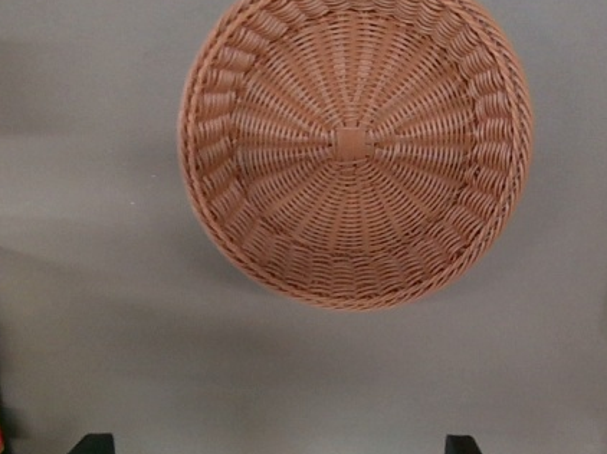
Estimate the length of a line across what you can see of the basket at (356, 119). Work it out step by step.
True size ≈ 28.7 cm
Opposite edges: (180, 132), (531, 132)
Size in pixels = 531 − 180 = 351 px
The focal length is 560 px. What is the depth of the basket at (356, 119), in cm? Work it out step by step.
Distance = focal length × true size ÷ size in pixels = 560 × 28.7 ÷ 351 = 45.8 cm
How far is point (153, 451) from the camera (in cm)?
66.0
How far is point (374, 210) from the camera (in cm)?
52.7
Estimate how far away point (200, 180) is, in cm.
48.2
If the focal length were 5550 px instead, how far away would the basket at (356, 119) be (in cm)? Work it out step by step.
Distance = focal length × true size ÷ size in pixels = 5550 × 28.7 ÷ 351 = 453.8 cm
